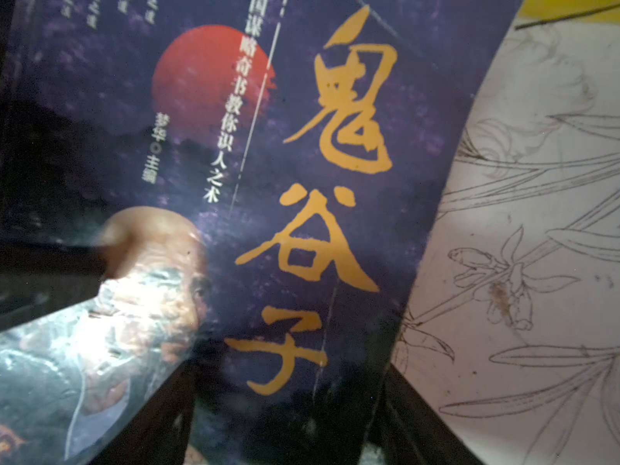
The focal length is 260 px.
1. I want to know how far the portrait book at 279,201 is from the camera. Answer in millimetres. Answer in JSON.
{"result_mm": 85}
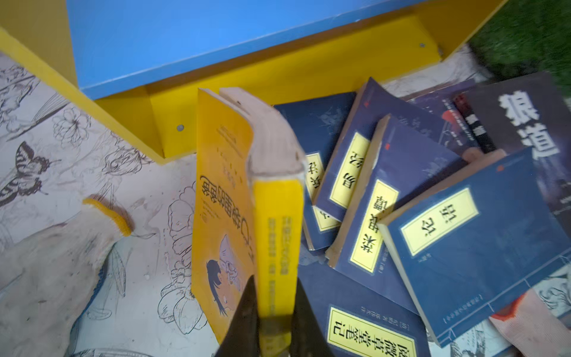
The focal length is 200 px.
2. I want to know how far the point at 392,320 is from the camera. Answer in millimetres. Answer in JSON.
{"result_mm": 216}
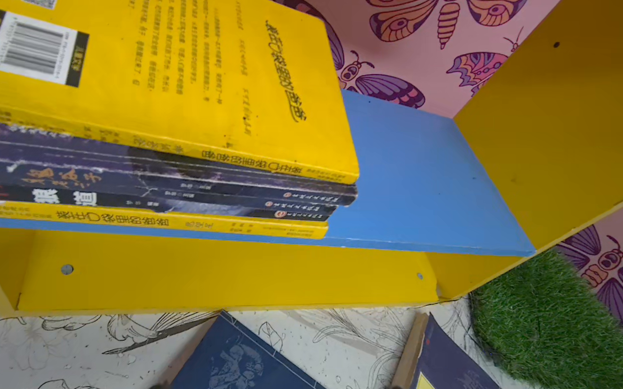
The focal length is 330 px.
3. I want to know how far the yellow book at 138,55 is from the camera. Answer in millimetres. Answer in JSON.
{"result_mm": 169}
